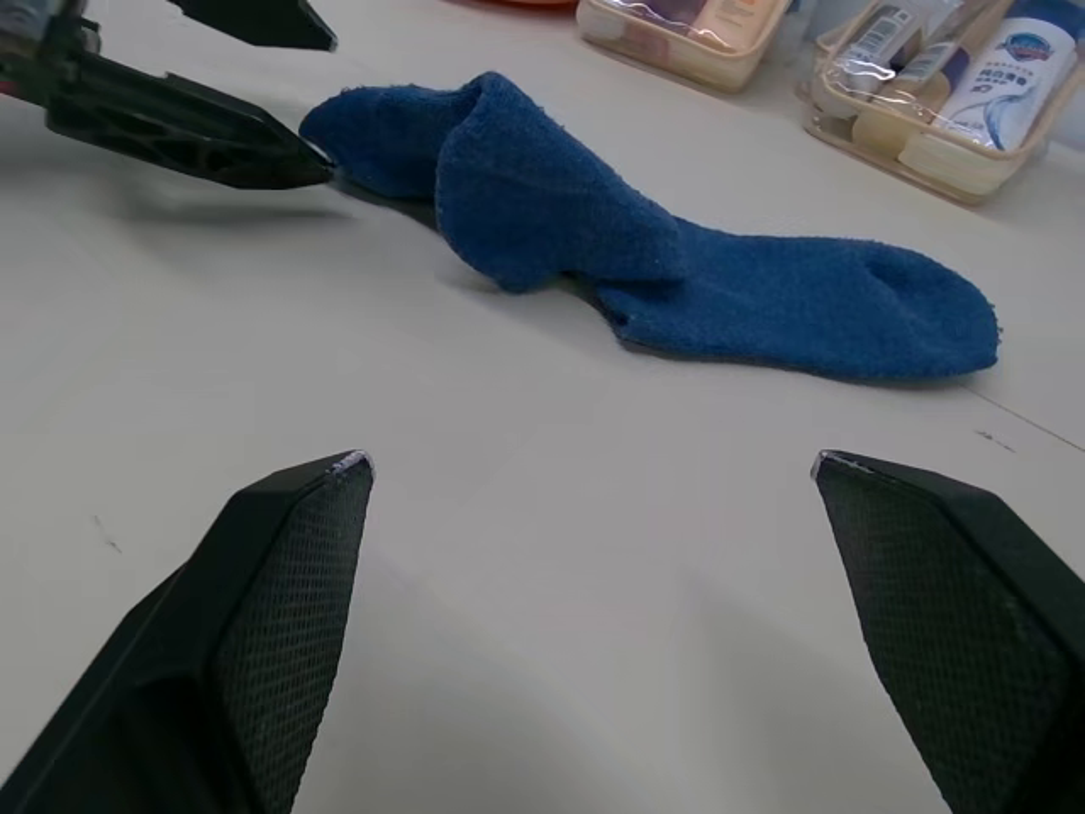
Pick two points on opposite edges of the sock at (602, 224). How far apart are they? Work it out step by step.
Physical size ~ 23.2 cm
Opposite edges: (321, 105), (953, 374)
Size in pixels = sqrt((953 - 321)**2 + (374 - 105)**2) = 687 px
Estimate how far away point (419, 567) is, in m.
0.136
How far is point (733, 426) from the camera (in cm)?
19.1
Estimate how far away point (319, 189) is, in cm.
23.1
